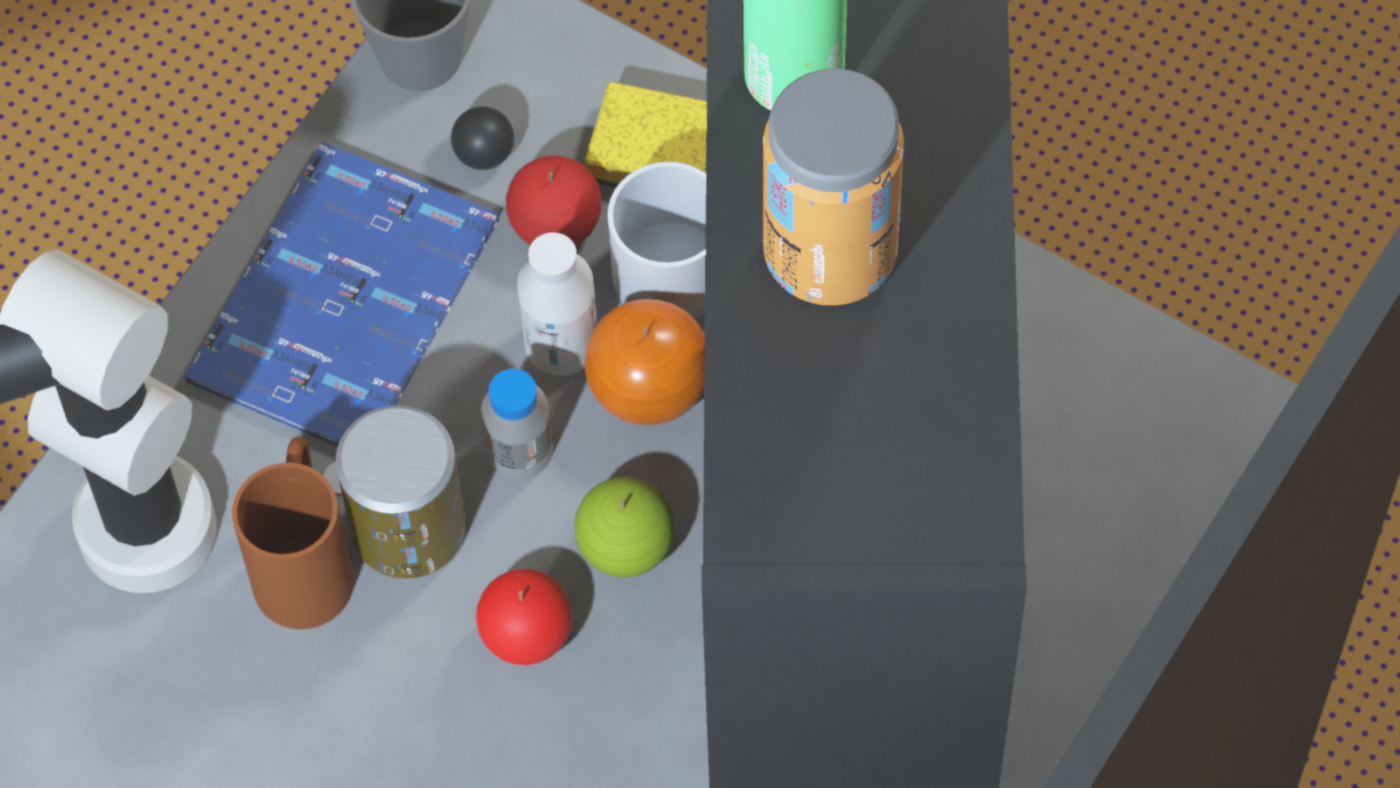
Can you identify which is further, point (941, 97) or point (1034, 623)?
point (1034, 623)

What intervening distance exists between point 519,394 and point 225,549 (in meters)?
0.222

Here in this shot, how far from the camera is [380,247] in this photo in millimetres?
2703

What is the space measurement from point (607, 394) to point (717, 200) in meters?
0.486

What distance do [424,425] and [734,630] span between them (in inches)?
19.66

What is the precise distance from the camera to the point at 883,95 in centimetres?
200.8

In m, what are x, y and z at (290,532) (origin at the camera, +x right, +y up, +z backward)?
(-0.262, -0.089, -2.607)

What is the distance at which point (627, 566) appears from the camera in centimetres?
256.8

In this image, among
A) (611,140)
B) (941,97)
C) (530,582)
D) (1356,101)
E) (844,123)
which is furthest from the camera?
(1356,101)

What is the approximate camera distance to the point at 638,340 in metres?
2.596

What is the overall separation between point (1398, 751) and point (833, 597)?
1.486 m

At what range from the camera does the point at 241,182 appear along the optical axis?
144.99 inches

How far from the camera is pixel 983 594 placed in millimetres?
2039

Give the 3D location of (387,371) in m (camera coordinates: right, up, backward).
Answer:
(-0.205, 0.015, -2.662)

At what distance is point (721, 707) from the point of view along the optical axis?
7.143 feet

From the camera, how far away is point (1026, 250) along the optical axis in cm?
270.6

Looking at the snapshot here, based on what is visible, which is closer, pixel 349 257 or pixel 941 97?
pixel 941 97

